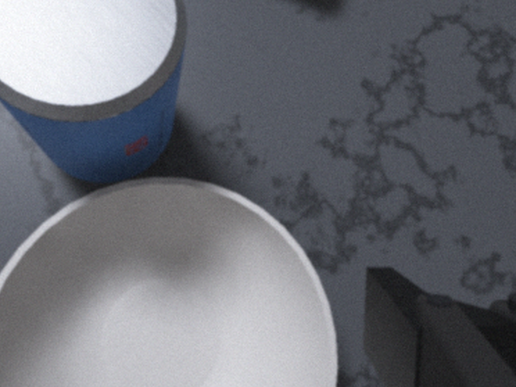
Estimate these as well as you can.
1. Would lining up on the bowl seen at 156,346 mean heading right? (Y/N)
N
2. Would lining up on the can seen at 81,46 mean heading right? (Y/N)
N
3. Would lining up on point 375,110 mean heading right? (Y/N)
Y
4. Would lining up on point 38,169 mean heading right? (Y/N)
N
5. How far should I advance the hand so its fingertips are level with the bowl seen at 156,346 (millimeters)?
111 millimeters
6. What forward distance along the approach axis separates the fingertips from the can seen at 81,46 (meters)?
0.049 meters
